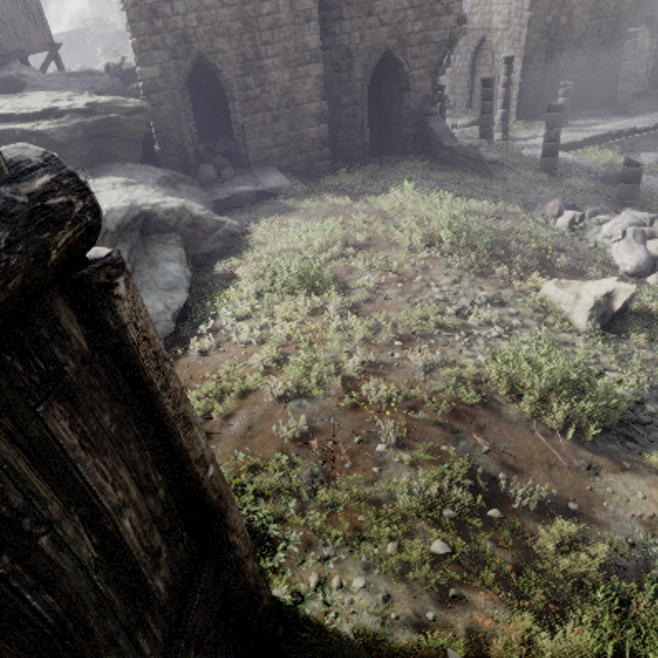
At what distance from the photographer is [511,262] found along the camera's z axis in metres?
11.4

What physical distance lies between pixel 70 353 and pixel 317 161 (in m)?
18.0

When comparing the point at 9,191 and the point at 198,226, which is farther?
the point at 198,226

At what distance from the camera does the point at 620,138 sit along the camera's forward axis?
25619 millimetres

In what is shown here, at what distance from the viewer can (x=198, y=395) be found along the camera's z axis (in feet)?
23.1

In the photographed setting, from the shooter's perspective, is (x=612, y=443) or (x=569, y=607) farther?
(x=612, y=443)

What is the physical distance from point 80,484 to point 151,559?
76 centimetres

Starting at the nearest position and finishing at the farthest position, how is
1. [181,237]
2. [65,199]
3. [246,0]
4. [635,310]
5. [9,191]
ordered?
[9,191], [65,199], [635,310], [181,237], [246,0]

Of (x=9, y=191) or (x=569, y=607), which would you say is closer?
(x=9, y=191)

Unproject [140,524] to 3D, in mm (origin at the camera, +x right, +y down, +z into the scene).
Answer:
(-904, 924, 2503)

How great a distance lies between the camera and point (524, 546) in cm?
537

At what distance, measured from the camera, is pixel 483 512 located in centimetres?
560

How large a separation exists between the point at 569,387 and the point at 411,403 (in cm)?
196

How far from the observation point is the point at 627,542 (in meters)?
5.74

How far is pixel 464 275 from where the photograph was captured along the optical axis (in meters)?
10.5

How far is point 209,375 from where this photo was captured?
7885mm

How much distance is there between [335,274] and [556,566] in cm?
669

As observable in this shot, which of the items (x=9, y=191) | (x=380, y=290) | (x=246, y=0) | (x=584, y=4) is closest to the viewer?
(x=9, y=191)

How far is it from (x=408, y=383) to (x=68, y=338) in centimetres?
560

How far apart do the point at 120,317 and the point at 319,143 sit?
57.9 ft

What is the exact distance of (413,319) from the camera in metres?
9.03

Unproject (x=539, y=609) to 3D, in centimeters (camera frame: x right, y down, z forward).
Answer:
(167, 226, 483)

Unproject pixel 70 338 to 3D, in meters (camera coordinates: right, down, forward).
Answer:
(-1.08, 0.04, 2.09)
